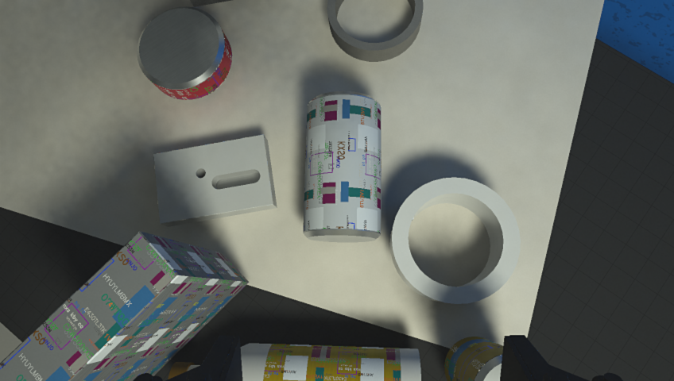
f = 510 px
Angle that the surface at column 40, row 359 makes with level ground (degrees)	0
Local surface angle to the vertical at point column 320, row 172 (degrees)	60
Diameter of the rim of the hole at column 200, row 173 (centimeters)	1
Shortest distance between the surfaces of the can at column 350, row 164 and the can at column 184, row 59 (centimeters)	10
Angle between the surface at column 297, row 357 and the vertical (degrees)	39
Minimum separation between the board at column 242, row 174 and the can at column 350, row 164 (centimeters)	3
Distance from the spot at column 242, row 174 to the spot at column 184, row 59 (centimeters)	12
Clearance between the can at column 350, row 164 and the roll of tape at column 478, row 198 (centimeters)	1
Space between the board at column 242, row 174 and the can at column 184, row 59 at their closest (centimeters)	5
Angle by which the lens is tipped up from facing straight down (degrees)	12
